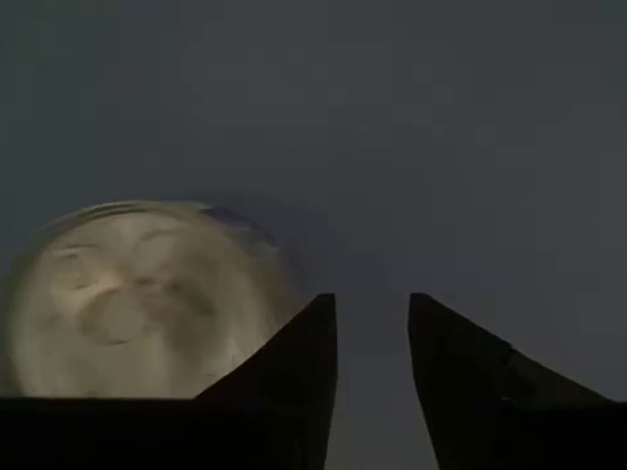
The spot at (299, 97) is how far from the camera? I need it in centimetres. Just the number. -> 13.9
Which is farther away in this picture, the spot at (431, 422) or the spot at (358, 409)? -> spot at (358, 409)
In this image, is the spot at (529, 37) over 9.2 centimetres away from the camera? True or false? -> True.
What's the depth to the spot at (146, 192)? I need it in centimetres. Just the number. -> 14.5
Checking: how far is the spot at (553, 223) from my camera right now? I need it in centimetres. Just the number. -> 13.8
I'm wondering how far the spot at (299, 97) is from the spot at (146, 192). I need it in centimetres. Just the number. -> 6.1
